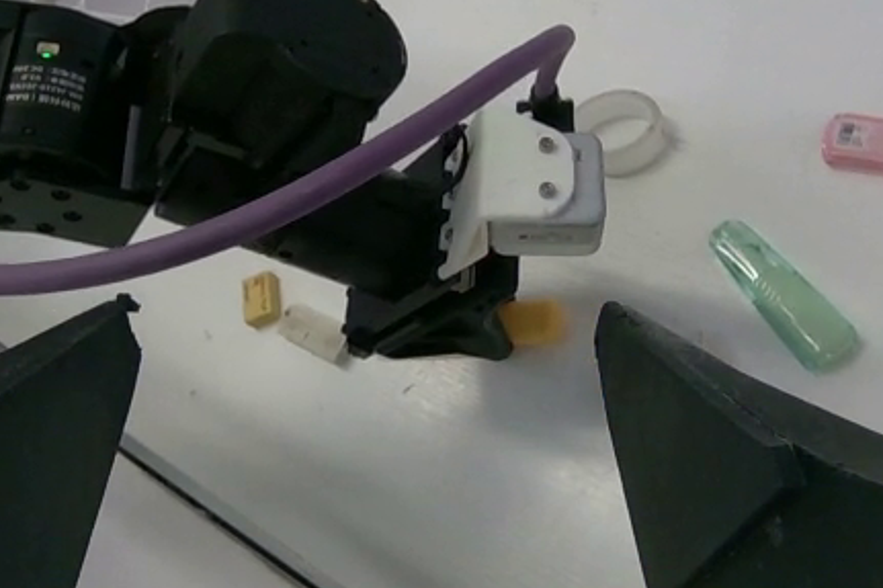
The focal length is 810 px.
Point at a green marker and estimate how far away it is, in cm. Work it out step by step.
Pixel: (785, 294)
Edge pixels: (718, 228), (843, 361)
Size in pixels = √((843 − 718)² + (361 − 228)²) = 183 px
Actual size ≈ 8.5 cm
Depth = focal length × actual size ÷ size in pixels = 810 × 8.5 ÷ 183 = 37.6 cm
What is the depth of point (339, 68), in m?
0.255
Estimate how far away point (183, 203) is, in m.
0.288
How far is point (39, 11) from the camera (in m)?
0.281
